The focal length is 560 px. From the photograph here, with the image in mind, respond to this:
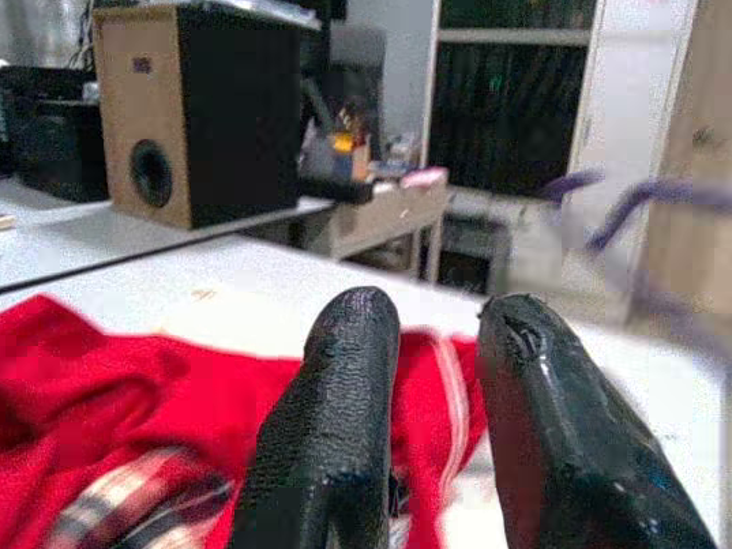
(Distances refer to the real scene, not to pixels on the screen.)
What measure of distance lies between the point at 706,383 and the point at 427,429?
0.354 metres

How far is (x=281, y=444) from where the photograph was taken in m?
0.063

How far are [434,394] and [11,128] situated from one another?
1.130 m

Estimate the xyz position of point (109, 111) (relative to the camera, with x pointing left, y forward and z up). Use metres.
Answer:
(0.436, 0.956, 0.279)

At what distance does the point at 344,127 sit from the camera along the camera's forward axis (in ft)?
4.123

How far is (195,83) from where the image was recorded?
0.859 meters

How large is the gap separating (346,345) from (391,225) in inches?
50.89

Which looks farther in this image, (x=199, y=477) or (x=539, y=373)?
(x=199, y=477)

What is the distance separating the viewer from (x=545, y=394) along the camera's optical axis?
0.067 metres

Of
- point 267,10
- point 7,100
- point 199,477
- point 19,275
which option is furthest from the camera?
point 7,100

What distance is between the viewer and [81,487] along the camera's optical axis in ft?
0.882

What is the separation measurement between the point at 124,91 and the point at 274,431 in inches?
39.09

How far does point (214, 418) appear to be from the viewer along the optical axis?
0.332 m

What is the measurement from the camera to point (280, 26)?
95.5 centimetres

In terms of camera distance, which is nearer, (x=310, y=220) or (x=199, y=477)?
(x=199, y=477)

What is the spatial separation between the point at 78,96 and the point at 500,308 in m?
1.208

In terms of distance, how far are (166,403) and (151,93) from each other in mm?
696

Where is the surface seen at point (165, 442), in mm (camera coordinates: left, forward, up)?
(109, 308, -92)

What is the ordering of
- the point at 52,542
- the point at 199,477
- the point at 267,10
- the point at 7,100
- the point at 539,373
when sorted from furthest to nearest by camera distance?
1. the point at 7,100
2. the point at 267,10
3. the point at 199,477
4. the point at 52,542
5. the point at 539,373

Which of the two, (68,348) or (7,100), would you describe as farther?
(7,100)

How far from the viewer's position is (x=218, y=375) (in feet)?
1.252

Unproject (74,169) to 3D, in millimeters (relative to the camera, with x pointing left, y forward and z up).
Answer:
(527, 1018, 190)

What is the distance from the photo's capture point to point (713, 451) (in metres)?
0.419
